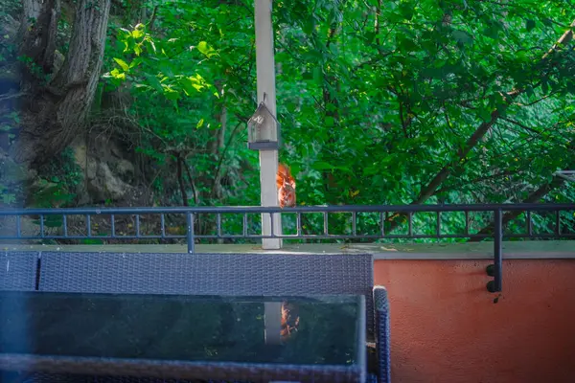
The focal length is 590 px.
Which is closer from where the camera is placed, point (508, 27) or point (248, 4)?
point (248, 4)

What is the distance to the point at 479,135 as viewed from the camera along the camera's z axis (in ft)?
13.9

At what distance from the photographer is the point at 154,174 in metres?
6.63

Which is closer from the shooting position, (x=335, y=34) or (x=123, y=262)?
(x=123, y=262)

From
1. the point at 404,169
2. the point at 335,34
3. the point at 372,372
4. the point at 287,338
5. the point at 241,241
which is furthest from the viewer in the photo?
the point at 241,241

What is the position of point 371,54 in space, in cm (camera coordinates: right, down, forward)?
(63, -103, 441)

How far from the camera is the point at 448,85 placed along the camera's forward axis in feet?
11.0

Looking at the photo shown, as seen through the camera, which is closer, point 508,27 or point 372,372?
point 372,372

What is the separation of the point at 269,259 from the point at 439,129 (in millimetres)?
2133

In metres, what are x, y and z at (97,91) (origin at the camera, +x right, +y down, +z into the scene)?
(-1.99, -1.05, 6.17)

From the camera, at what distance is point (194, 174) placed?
6.73 m

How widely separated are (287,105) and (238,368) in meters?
3.09

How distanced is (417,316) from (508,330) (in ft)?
1.22

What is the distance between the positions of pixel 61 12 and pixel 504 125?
14.5 ft

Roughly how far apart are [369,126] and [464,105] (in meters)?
1.19

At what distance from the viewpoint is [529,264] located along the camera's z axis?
96.3 inches

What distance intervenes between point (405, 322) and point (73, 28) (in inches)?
149

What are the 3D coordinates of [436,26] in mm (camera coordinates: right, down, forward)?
(780, -866, 3088)

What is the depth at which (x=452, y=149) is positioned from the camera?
397 cm

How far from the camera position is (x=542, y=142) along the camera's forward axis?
4109 millimetres

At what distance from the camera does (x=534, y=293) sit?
2436mm

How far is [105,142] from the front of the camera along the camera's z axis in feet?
20.6

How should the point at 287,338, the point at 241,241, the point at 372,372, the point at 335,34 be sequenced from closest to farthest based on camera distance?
the point at 287,338
the point at 372,372
the point at 335,34
the point at 241,241
